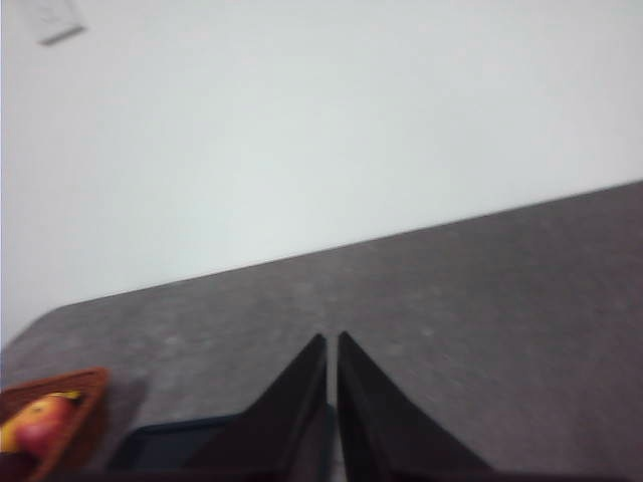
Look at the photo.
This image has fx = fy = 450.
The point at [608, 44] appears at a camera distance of 63 cm.
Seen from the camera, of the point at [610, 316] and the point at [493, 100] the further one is the point at [493, 100].
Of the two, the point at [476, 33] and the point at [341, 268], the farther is the point at [341, 268].
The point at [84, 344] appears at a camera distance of 80 cm.
